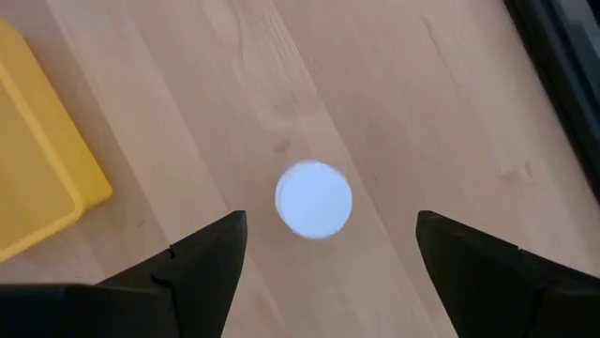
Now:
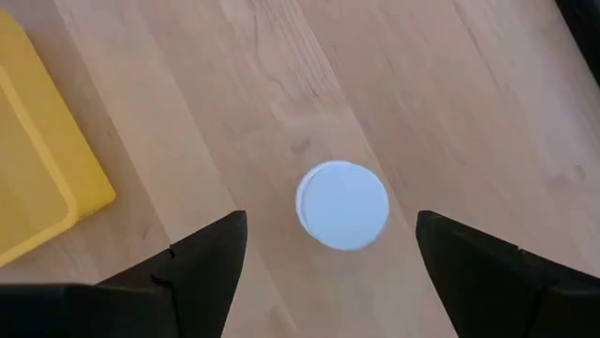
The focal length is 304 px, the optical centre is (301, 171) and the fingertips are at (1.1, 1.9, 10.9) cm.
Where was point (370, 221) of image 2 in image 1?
[336, 212]
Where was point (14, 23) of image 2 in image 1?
[12, 29]
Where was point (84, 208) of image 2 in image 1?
[88, 205]
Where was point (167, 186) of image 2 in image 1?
[161, 183]
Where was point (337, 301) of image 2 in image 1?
[313, 285]
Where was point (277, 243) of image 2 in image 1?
[261, 235]
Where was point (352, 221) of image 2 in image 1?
[322, 214]
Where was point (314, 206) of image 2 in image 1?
[290, 202]
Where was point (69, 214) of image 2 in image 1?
[76, 210]
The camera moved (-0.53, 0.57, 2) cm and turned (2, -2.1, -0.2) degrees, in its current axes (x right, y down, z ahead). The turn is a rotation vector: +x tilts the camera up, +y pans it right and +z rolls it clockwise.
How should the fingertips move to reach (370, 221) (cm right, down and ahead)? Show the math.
In image 1: (336, 212)
Lens distortion: small
With the camera's turn undone = (336, 212) rotated by (-2, 2.1, 0.2) degrees = (347, 223)
Disparity in x = 347 − 370 = -23 px
Pixels from centre = 347 − 301 = 46 px
Depth = (focal length × move right − pixels from centre × move ahead) / disparity = (304 × (-0.53) − 46 × 2) / (-23) = (-161.12 − 92) / (-23) = -253.12 / (-23) = 11.0 cm
Right of the camera = (x − centre x) × depth / focal length = (370 − 301) × 11.0 / 304 = 2.5 cm
Down from the camera = (y − centre y) × depth / focal length = (221 − 171) × 11.0 / 304 = 1.8 cm
From the fingertips = (right, down, depth) − fingertips = (2.5, 1.8, 11.0) − (1.1, 1.9, 10.9) = (1.4, -0.1, 0.1) cm
Between the fingers? yes
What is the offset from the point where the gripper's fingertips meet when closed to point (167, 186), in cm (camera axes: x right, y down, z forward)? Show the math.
In image 1: (161, 183)
Lens distortion: small
With the camera's turn undone = (161, 183) rotated by (-2, 2.1, 0.2) degrees = (174, 193)
Disparity in x = 174 − 167 = 7 px, too small to triangulate
Estimated depth ≈ 18.4 cm
Right of the camera = (x − centre x) × depth / focal length = (167 − 301) × 18.4 / 304 = -8.1 cm
Down from the camera = (y − centre y) × depth / focal length = (186 − 171) × 18.4 / 304 = 0.9 cm
From the fingertips = (right, down, depth) − fingertips = (-8.1, 0.9, 18.4) − (1.1, 1.9, 10.9) = (-9.2, -1.0, 7.5) cm
Between the fingers? no
